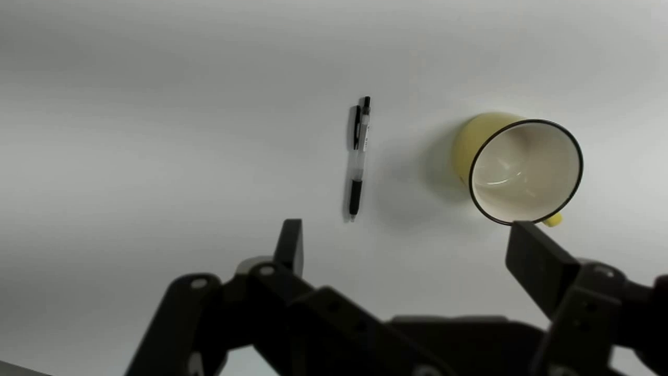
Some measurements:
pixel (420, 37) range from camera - 0.38 meters
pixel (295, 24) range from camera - 0.38 meters
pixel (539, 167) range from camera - 0.37 meters
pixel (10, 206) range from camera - 0.46 meters
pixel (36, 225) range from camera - 0.47 meters
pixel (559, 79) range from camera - 0.39 meters
